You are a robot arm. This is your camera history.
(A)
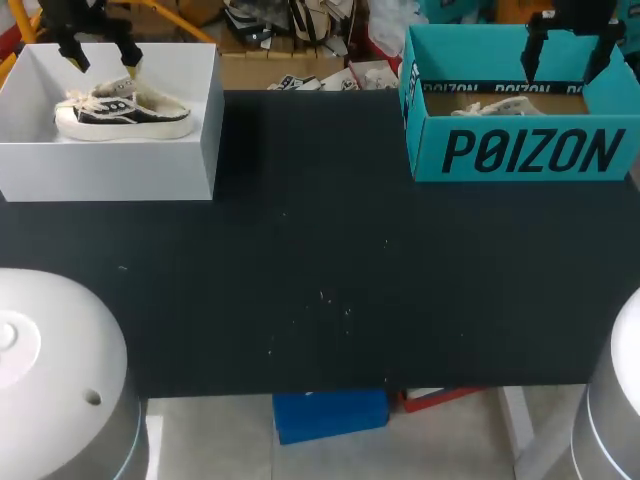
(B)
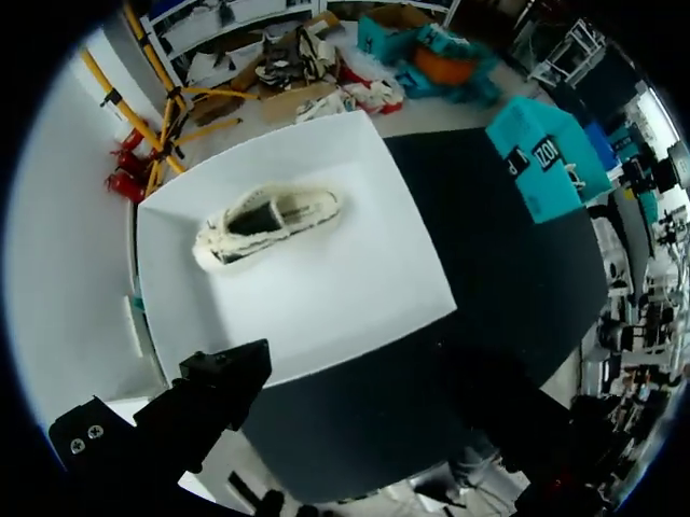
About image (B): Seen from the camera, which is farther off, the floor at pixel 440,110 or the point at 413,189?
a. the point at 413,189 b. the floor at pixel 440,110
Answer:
b. the floor at pixel 440,110
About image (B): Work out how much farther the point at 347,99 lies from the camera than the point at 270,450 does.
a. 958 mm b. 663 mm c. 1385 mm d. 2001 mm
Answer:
a. 958 mm
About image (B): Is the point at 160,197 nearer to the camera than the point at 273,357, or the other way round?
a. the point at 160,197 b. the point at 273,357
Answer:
a. the point at 160,197
